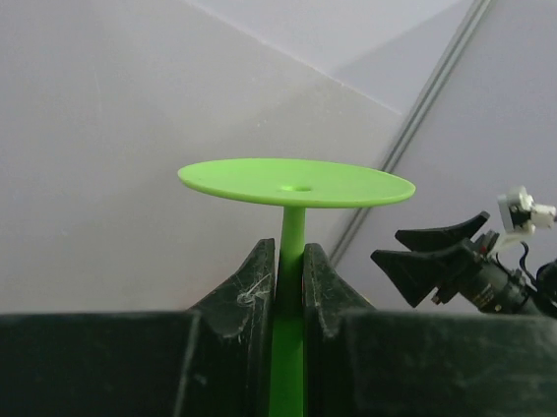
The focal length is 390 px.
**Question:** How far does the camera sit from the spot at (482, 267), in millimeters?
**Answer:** The depth is 406mm.

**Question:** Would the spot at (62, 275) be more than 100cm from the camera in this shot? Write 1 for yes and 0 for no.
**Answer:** 0

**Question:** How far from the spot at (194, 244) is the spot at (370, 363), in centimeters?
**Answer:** Around 70.0cm.

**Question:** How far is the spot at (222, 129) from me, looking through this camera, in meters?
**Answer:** 0.617m from the camera.

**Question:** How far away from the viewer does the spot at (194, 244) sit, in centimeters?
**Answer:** I'd estimate 71.8cm.

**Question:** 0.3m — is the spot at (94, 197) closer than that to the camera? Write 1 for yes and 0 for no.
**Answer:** 0

